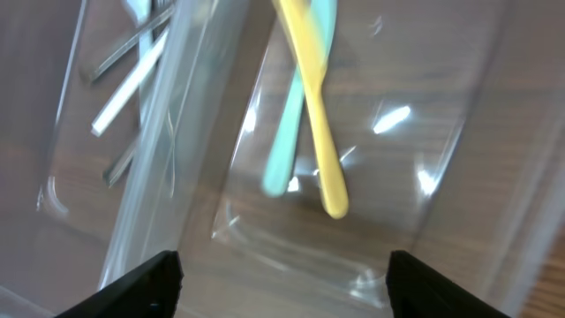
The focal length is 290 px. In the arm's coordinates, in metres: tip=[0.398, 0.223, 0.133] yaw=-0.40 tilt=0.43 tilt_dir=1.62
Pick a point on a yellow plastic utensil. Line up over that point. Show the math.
Yellow plastic utensil: pixel (303, 35)
Spot straight below the gripper: (314, 193)
Gap right in the image: about -0.010 m
Gap up in the image: about 0.127 m
Image right, in the arm's axes = (cos(yaw), sin(yaw)) = (cos(-0.40), sin(-0.40)) = (0.921, -0.389)
Image up, in the arm's axes = (-sin(yaw), cos(yaw)) = (0.389, 0.921)
Move = gap right * image right + gap up * image up = -0.010 * (0.921, -0.389) + 0.127 * (0.389, 0.921) = (0.040, 0.121) m
New position = tip + move = (0.398, 0.223) + (0.040, 0.121) = (0.438, 0.344) m
Distance to move = sqrt(0.040^2 + 0.121^2) = 0.127 m
Lined up already (within 0.02 m)? 0.127 >= 0.02, so no
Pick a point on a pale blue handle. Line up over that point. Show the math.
Pale blue handle: pixel (324, 20)
Spot straight below the gripper: (314, 193)
Gap right in the image: about 0.007 m
Gap up in the image: about 0.138 m
Image right, in the arm's axes = (cos(yaw), sin(yaw)) = (cos(-0.40), sin(-0.40)) = (0.921, -0.389)
Image up, in the arm's axes = (-sin(yaw), cos(yaw)) = (0.389, 0.921)
Move = gap right * image right + gap up * image up = 0.007 * (0.921, -0.389) + 0.138 * (0.389, 0.921) = (0.060, 0.124) m
New position = tip + move = (0.398, 0.223) + (0.060, 0.124) = (0.458, 0.347) m
Distance to move = sqrt(0.060^2 + 0.124^2) = 0.138 m
Lined up already (within 0.02 m)? 0.138 >= 0.02, so no
